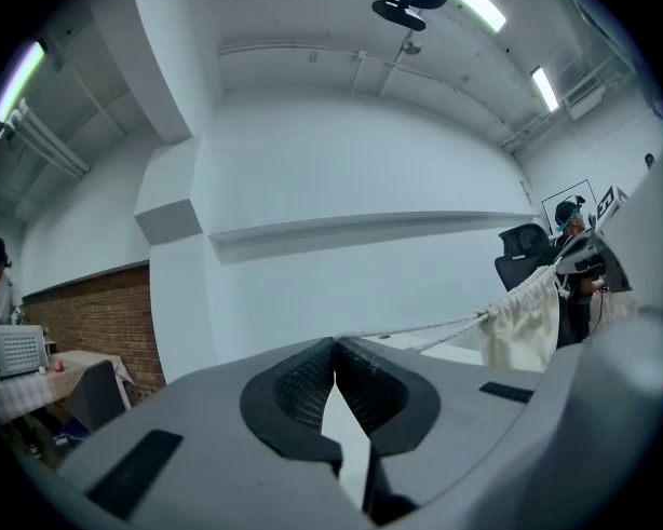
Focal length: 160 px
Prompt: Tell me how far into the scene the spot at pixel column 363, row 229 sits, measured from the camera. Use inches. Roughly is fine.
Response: It's 46 in away.

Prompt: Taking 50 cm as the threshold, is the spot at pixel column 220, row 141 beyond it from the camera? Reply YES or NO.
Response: YES

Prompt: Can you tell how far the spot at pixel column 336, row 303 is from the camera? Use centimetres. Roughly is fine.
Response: Close to 103 cm.

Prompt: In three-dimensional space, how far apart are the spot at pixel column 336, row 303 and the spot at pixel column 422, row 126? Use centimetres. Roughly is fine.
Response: Best guess: 215 cm.

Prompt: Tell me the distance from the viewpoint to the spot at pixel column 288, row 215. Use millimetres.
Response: Around 917 mm.

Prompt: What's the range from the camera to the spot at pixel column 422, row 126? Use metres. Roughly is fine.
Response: It's 1.40 m away.

